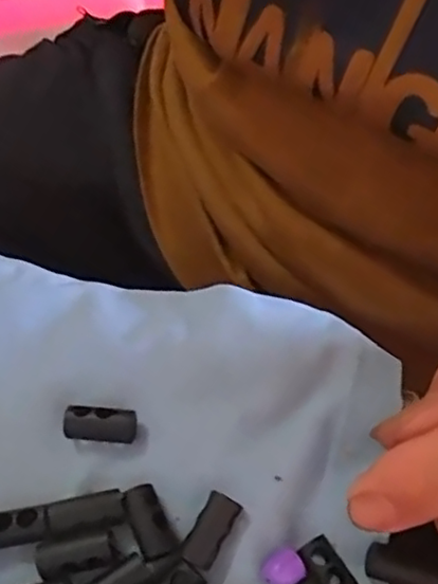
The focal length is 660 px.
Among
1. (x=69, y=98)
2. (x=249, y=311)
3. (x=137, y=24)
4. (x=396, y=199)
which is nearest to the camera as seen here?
(x=249, y=311)

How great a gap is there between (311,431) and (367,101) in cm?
10.7

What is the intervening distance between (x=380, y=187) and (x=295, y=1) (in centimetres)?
6.7

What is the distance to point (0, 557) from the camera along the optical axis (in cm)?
15.5

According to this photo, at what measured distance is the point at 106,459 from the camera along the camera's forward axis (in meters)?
0.17

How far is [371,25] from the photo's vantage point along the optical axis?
20.9 centimetres

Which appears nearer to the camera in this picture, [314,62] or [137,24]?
[314,62]

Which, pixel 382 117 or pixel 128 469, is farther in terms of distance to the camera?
pixel 382 117

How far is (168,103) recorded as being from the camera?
32.4 centimetres

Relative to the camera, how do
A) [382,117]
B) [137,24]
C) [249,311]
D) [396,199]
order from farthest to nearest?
[137,24] > [396,199] > [382,117] > [249,311]

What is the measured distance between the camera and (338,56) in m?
0.22

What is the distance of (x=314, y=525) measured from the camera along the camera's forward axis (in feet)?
0.54

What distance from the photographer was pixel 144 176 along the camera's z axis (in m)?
0.33

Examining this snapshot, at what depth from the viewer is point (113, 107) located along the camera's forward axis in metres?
0.36

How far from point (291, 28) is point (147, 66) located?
0.15 m

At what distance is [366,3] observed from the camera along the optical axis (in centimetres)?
20.9

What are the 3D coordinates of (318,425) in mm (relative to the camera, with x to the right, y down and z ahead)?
(27, 37, 175)

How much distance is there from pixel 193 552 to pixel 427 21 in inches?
6.41

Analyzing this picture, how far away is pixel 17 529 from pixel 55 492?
1.4cm

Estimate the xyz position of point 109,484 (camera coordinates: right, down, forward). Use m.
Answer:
(-0.028, 0.050, 0.164)

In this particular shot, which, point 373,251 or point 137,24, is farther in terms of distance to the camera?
point 137,24

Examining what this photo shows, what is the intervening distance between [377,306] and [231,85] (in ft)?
0.33

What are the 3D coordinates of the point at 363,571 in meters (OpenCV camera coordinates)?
(0.036, 0.071, 0.157)
